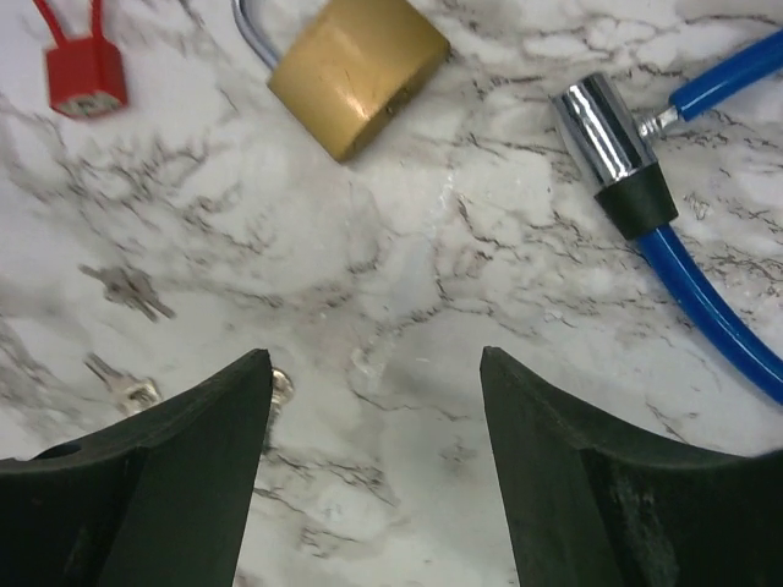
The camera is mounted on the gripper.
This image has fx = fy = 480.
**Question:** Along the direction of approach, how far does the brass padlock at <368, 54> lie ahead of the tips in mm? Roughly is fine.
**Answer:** 121mm

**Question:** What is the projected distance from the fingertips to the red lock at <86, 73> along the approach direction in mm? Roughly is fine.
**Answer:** 150mm

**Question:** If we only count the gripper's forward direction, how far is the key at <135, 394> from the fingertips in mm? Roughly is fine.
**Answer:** 45mm

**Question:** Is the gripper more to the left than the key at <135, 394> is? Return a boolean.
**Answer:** false

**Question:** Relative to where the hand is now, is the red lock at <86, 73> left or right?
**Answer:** left

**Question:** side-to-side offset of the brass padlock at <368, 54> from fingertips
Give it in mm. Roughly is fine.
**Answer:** left 4mm

